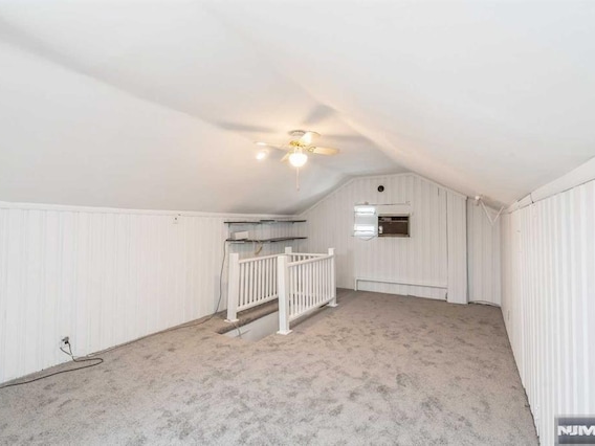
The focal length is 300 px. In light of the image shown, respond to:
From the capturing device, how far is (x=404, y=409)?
7.76ft

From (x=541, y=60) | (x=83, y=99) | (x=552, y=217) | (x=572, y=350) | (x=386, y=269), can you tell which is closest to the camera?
(x=541, y=60)

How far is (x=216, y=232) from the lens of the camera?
493 cm

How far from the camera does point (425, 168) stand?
13.2 feet

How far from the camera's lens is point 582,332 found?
1.27 metres

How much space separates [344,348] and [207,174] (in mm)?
2702

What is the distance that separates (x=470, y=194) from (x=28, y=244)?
18.4ft

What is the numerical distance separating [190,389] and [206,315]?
2.16m

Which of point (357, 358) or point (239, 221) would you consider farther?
point (239, 221)

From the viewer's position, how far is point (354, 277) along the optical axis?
665cm

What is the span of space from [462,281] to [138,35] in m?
5.86

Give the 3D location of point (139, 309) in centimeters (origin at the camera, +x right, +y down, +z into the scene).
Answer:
(-199, 109, 374)

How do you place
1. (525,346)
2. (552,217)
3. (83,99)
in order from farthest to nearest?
(525,346) > (83,99) > (552,217)

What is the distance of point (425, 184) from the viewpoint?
5.94 meters

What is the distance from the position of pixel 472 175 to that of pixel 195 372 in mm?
3173

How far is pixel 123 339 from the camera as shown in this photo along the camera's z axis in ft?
11.7

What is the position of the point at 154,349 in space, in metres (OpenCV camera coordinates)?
(-1.63, 1.44, 3.39)

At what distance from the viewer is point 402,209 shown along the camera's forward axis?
6.17 meters

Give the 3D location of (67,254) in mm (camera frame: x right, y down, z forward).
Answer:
(-2396, 333, 3063)

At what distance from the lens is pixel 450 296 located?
18.6 ft

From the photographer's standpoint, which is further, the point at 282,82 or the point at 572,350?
the point at 282,82

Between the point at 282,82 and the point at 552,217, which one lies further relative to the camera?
the point at 282,82

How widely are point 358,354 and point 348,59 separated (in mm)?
2993
